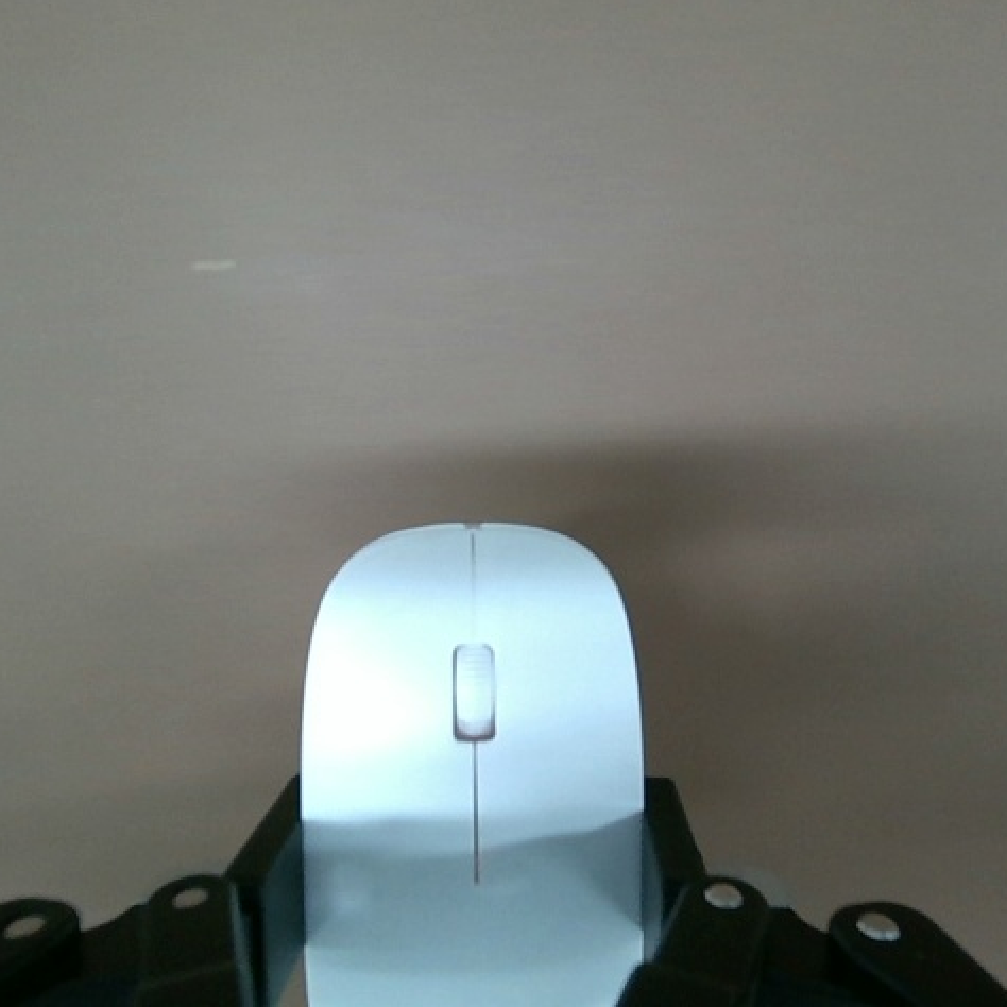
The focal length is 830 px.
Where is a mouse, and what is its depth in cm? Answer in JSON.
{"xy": [470, 751], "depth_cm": 13.5}
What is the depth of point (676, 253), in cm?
22.5
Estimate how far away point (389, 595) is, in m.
0.142
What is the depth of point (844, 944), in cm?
10.1
